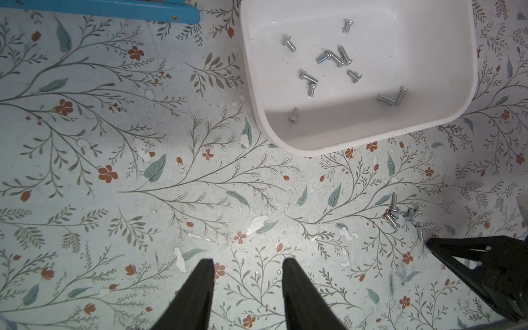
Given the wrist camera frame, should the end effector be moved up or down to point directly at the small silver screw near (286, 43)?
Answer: Up
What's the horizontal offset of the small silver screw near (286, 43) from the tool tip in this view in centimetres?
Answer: 4 cm right
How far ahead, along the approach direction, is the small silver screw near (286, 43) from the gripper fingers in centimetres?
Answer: 20 cm
